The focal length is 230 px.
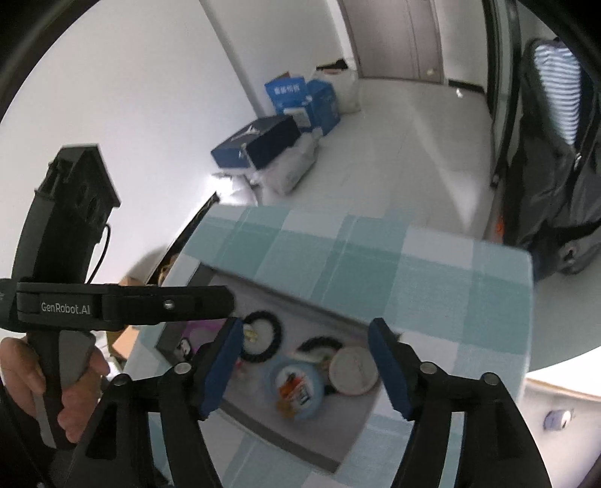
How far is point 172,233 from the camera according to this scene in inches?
35.96

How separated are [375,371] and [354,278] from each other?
90mm

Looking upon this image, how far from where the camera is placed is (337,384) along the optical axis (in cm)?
15.9

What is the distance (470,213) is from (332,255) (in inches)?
28.82

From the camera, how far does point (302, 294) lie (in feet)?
0.733

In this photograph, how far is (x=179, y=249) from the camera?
91.8cm

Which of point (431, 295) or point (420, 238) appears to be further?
point (420, 238)

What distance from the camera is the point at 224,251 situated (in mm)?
285

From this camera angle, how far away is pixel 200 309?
0.107 meters

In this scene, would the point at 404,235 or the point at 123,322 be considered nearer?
the point at 123,322

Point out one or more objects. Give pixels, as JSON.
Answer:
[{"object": "blue bracelet", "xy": [295, 387]}]

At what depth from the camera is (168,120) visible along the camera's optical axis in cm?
70.2

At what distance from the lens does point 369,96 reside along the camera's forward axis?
138.3cm

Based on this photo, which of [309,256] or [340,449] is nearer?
[340,449]

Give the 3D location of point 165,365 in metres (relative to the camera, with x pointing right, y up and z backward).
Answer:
(-0.172, -0.127, -0.222)

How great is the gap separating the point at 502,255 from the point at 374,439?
20.9 cm

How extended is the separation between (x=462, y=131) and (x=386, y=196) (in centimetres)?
74.8

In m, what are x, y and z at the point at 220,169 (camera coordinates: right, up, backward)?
(-0.413, 0.432, -0.991)
